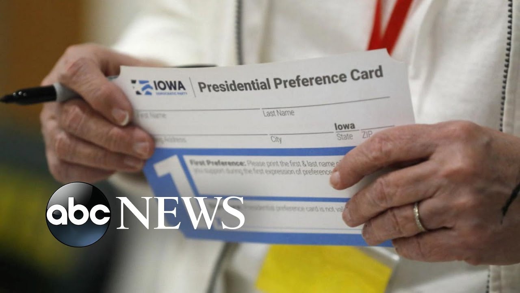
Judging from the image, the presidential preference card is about 20.3 cm long.
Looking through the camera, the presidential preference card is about 48.2 cm away.
